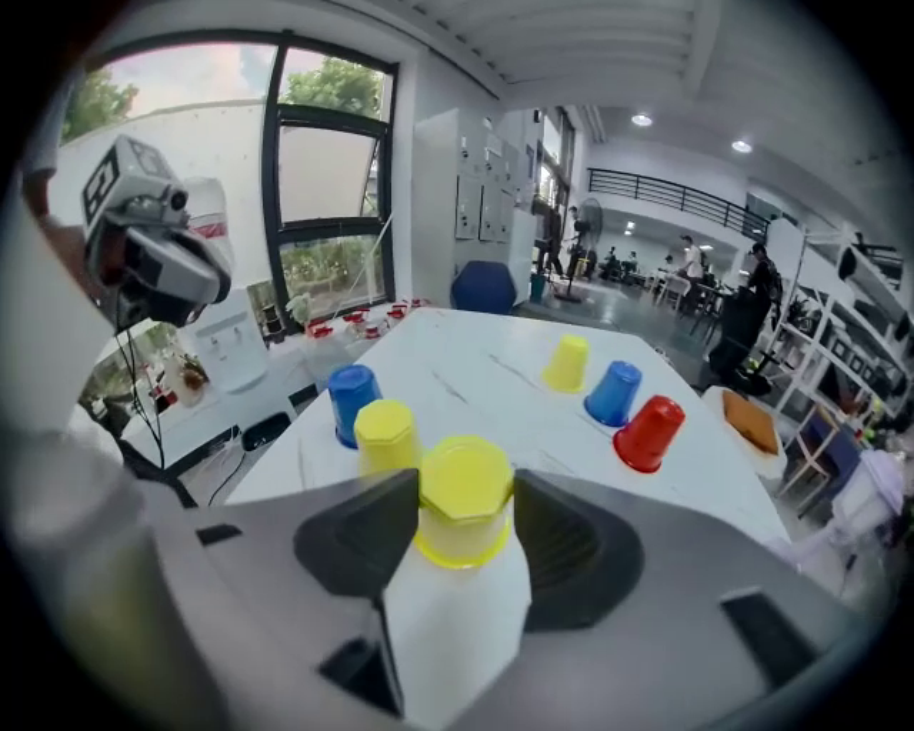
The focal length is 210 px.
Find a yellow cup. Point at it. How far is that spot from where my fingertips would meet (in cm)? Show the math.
Where the fingertips would meet: pixel (451, 464), depth: about 10.7 cm
Yellow cup: pixel (563, 374), depth: about 32.6 cm
Ahead = object depth - fingertip depth = 32.6 - 10.7 = 21.9 cm
Right of the fingertips: about 16.4 cm
Down from the fingertips: about -3.5 cm
Straight-line distance = sqrt(ahead^2 + right^2 + down^2) = sqrt(21.9^2 + 16.4^2 + (-3.5)^2) = 27.6 cm
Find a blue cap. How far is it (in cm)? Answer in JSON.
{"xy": [610, 400], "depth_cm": 26.0}
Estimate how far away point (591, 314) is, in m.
2.520
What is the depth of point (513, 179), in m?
1.549
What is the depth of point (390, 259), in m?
1.740
